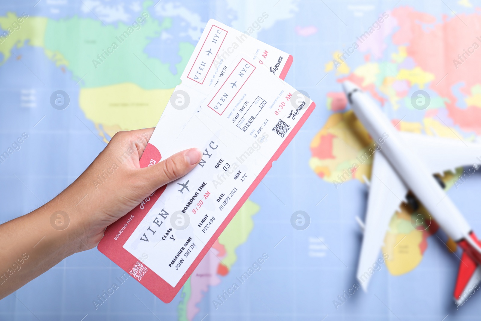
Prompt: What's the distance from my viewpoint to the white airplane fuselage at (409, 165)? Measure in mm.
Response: 418 millimeters

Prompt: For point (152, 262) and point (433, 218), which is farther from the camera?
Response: point (433, 218)

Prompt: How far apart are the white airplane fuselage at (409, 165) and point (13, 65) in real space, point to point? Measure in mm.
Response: 439 millimeters

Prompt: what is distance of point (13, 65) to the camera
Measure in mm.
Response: 467 millimeters

